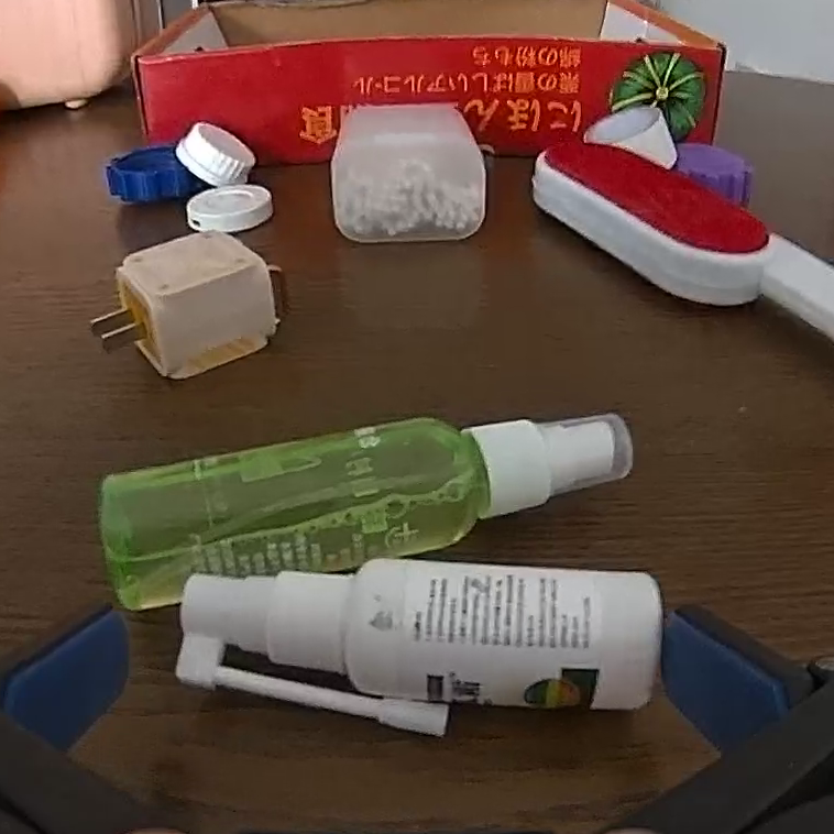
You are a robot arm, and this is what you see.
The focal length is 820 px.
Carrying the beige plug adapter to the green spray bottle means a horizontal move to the right in the frame.
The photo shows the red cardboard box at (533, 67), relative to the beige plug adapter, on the right.
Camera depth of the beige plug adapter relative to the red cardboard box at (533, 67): closer.
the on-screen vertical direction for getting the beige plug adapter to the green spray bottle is down
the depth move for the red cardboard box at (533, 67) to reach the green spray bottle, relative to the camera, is closer
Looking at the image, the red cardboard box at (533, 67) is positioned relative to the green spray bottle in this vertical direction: up.
